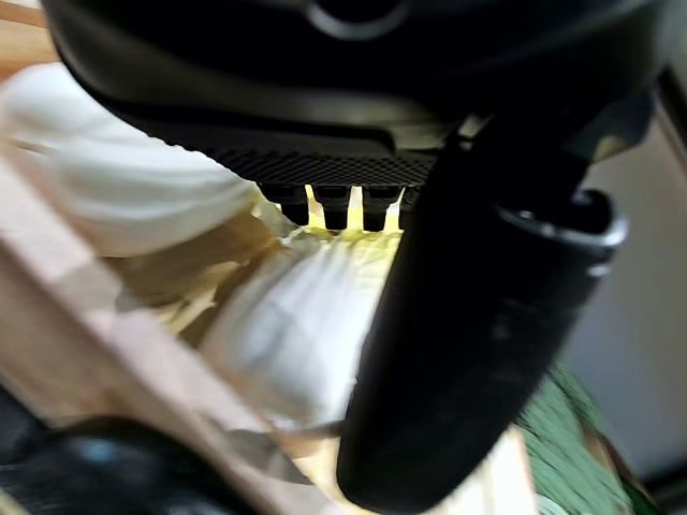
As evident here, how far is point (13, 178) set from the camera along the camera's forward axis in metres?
0.09

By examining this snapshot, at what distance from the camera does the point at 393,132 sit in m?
0.06

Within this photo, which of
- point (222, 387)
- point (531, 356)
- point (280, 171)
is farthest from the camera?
point (222, 387)

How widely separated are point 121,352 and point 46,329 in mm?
23

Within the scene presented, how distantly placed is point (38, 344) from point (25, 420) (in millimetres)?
36

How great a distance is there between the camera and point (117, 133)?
0.460 ft

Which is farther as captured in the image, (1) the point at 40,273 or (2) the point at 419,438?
(1) the point at 40,273

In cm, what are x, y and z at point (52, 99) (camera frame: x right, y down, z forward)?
(-12.8, -7.2, 13.4)

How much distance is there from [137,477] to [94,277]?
0.06 metres

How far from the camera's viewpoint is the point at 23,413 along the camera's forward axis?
0.11 metres

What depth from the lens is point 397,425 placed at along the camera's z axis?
0.06 meters

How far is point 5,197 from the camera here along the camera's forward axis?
8.5 centimetres

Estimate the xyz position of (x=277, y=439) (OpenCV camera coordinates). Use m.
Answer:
(-0.029, 0.059, 0.114)

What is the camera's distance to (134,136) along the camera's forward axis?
0.471 ft

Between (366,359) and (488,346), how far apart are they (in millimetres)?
23

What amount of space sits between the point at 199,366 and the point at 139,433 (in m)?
0.02

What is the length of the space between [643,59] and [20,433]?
0.18 metres

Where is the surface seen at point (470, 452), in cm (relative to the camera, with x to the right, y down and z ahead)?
(2.2, 3.5, 6.4)

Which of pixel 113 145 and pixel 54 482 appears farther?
pixel 113 145

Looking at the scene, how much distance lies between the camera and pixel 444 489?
0.07 meters

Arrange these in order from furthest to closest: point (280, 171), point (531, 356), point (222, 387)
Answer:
point (222, 387) → point (280, 171) → point (531, 356)

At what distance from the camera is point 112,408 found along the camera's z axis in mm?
99

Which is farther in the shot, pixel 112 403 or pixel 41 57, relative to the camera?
pixel 41 57
